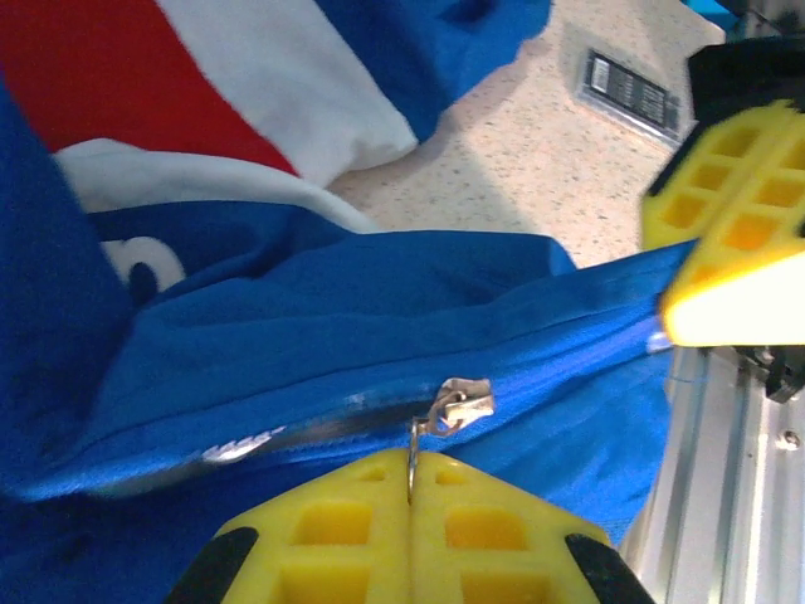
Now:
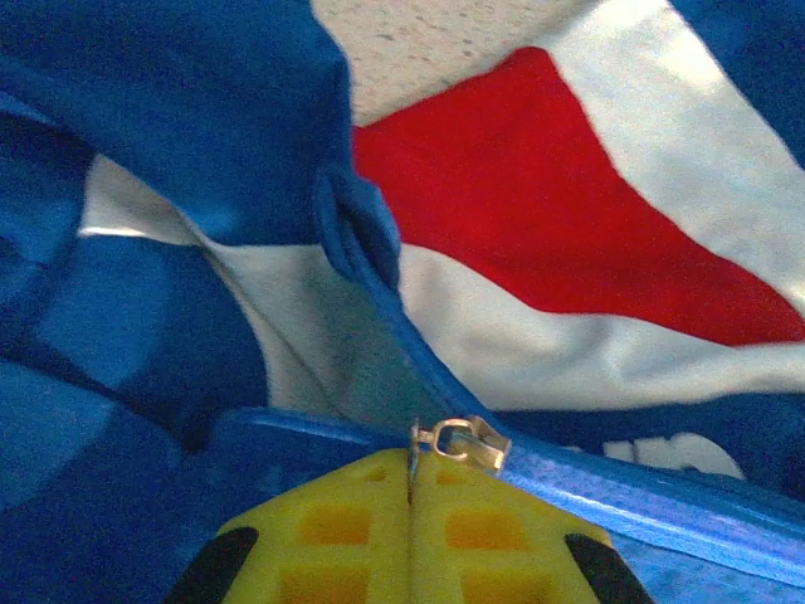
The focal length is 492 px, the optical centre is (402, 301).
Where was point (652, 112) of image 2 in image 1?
out of view
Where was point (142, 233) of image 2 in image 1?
out of view
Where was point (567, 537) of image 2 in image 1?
on the gripper
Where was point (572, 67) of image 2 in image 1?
out of view
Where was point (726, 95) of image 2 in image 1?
out of view
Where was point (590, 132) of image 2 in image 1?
out of view
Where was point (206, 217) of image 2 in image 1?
out of view
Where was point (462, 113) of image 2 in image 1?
out of view
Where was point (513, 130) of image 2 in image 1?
out of view
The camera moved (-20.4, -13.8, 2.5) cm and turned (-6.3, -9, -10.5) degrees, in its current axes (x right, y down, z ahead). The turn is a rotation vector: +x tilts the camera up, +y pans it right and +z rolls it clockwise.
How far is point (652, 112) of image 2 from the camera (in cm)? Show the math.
In image 1: out of view, so can't triangulate
Depth ≈ 22.4 cm
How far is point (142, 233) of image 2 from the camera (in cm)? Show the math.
In image 1: out of view, so can't triangulate
Depth ≈ 16.7 cm
